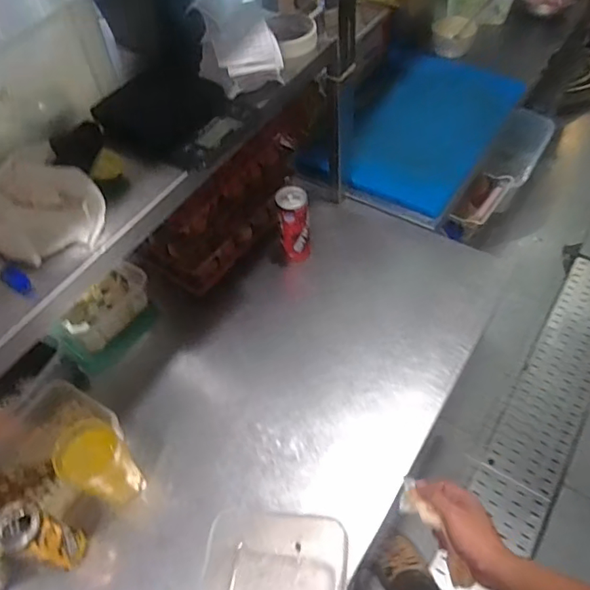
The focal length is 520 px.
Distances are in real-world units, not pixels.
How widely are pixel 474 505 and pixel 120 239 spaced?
0.527m

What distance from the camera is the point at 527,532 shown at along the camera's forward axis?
1408 millimetres

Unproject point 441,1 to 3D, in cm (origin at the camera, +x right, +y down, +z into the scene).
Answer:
(41.3, -82.7, 145.3)

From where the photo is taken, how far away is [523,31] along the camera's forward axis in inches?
59.75

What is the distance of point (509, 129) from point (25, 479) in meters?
1.711

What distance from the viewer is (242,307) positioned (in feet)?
3.178

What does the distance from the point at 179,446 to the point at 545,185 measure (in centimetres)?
186.1

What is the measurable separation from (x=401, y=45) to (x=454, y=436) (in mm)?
1138

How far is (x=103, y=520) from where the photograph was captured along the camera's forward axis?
29.04 inches

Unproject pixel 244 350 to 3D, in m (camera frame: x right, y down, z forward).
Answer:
(-0.088, 0.098, 0.908)

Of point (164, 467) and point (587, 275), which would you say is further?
point (587, 275)

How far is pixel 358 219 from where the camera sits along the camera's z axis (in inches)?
40.03

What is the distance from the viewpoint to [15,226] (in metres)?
0.542

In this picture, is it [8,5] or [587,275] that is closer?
[8,5]

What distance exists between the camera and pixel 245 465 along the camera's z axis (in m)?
0.762

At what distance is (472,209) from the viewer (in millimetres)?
1568

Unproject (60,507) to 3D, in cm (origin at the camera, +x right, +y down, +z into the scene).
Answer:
(-33.2, 30.1, 73.0)

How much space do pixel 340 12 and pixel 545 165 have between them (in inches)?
67.30

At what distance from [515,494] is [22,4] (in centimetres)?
159.7

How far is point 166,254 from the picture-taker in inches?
35.22

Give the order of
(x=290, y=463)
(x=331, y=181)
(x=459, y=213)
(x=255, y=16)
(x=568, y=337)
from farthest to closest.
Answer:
(x=568, y=337) → (x=459, y=213) → (x=331, y=181) → (x=290, y=463) → (x=255, y=16)

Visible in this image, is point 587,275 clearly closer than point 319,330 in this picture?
No

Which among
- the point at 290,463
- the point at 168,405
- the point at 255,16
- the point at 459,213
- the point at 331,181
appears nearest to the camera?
the point at 255,16
